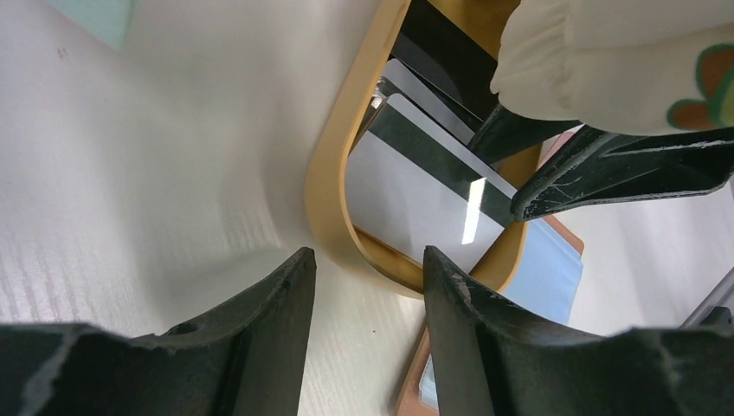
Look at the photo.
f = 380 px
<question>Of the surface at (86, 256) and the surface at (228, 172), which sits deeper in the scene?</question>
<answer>the surface at (228, 172)</answer>
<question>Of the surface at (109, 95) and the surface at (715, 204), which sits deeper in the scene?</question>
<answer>the surface at (715, 204)</answer>
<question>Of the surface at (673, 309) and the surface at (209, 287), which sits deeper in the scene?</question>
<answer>the surface at (673, 309)</answer>
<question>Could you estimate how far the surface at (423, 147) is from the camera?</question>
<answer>16.0 cm</answer>
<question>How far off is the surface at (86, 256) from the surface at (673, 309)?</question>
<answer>45.4 cm</answer>
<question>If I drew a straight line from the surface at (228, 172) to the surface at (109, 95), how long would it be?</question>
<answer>4.9 cm</answer>
